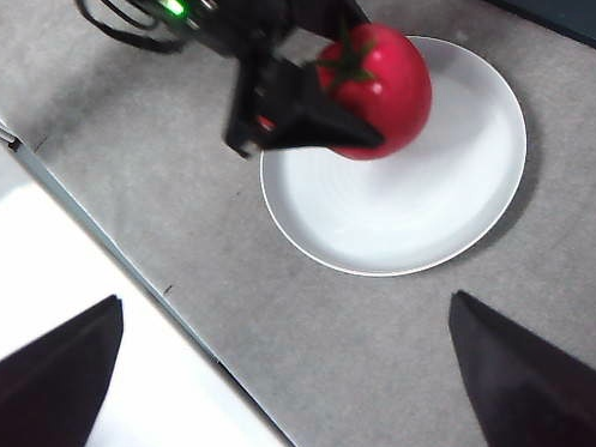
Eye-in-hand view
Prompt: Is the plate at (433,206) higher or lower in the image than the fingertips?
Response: The plate at (433,206) is higher in the image.

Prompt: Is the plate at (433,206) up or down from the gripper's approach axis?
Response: Move down.

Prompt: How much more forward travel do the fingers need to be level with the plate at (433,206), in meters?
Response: I'd say 0.232 meters.

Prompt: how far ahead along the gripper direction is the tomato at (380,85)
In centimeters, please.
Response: 20.0 centimeters.

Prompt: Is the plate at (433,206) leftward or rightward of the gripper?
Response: Confirmed: right.

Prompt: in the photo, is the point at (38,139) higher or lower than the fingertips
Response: The point at (38,139) is higher in the photo.

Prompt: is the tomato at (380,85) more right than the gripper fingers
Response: yep

